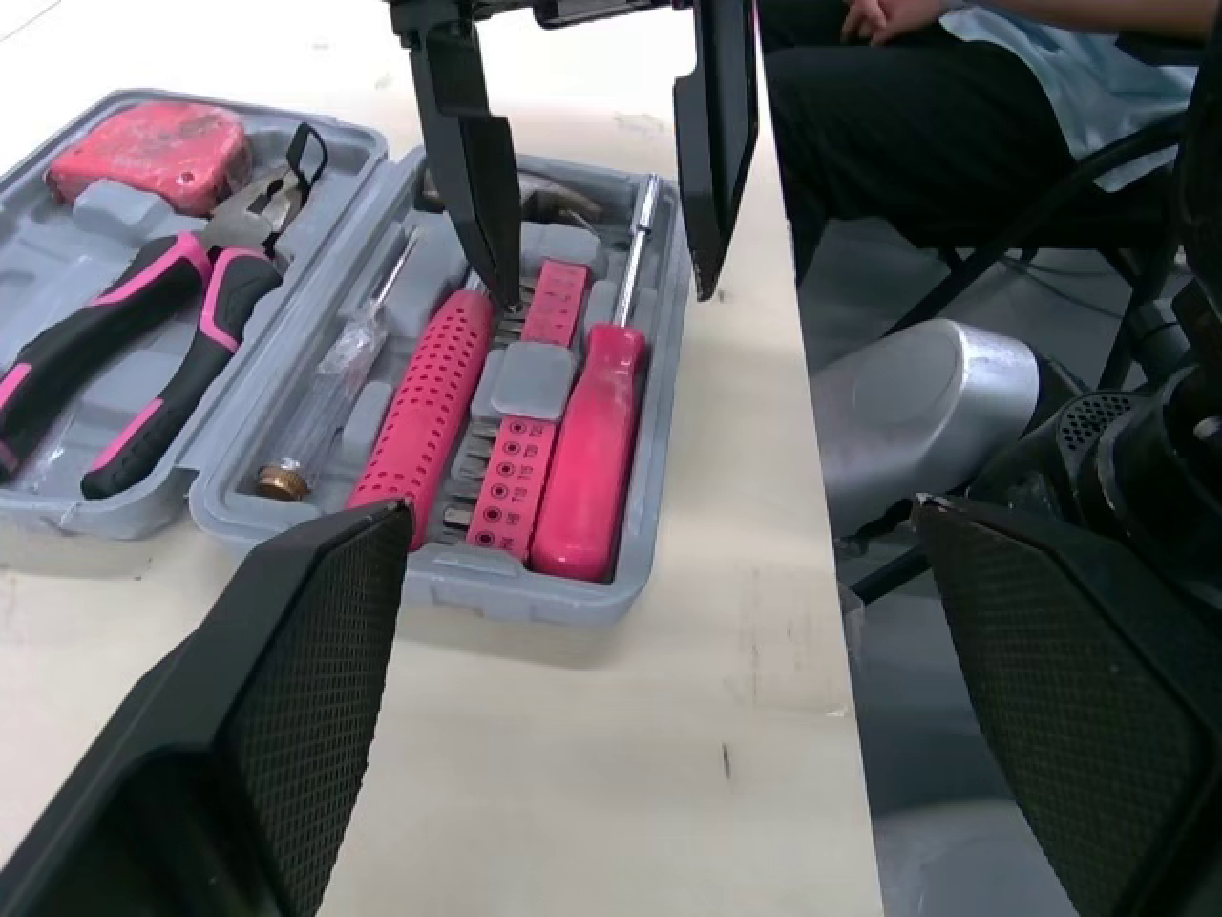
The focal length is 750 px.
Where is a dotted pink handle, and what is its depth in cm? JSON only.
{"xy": [430, 411], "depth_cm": 21.7}
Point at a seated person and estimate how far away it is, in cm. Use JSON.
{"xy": [993, 96], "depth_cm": 85.4}
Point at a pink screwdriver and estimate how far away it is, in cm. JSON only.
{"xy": [594, 449], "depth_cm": 21.1}
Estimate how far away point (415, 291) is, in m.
0.255
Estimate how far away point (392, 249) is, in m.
0.271
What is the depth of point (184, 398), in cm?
21.6
